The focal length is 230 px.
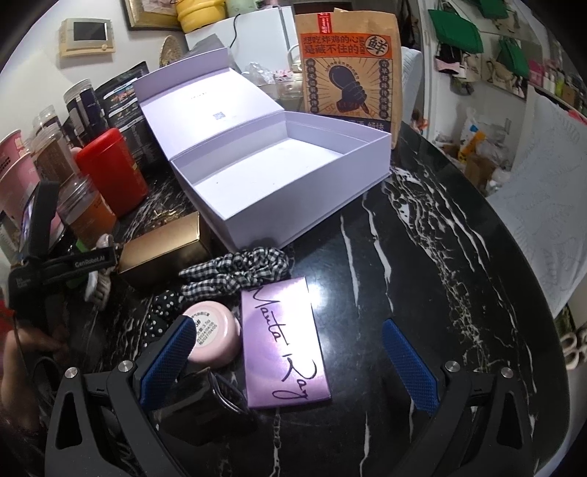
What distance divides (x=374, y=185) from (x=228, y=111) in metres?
0.275

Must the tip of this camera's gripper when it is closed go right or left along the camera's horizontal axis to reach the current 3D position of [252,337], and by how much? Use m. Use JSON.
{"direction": "left", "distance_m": 0.025}

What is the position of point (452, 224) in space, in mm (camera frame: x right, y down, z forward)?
(171, -27, 191)

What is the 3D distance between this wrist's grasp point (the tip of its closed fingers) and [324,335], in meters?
0.037

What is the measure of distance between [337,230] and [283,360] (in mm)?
131

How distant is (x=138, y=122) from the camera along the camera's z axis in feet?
1.093

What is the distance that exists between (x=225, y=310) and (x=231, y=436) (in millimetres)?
91

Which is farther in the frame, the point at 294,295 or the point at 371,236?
the point at 371,236

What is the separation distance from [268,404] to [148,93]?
0.536 meters

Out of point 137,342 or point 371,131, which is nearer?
point 137,342

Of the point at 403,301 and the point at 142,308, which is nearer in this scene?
the point at 403,301

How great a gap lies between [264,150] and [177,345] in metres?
0.350

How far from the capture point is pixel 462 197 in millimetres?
216

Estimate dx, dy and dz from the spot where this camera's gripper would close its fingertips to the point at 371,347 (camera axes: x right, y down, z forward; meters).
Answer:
(0.054, 0.029, 0.006)

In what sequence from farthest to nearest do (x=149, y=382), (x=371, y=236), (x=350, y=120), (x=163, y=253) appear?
(x=350, y=120), (x=371, y=236), (x=163, y=253), (x=149, y=382)

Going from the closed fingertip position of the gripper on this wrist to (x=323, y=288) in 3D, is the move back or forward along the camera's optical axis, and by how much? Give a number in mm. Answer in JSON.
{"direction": "forward", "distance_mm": 44}

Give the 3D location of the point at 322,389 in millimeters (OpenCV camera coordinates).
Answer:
(19, 79, 110)

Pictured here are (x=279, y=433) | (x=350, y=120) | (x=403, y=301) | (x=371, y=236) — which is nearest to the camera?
(x=279, y=433)

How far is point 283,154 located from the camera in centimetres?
33.8

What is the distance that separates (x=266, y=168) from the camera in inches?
12.36

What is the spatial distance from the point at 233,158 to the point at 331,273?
0.272 m

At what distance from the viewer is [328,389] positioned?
0.110 m

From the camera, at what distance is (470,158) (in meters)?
1.237

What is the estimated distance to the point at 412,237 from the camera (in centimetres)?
19.0

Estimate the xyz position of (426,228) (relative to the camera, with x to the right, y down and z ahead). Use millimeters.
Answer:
(136, -22, 194)

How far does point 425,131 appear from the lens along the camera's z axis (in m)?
1.501

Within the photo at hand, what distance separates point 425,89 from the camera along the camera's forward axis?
1263 mm
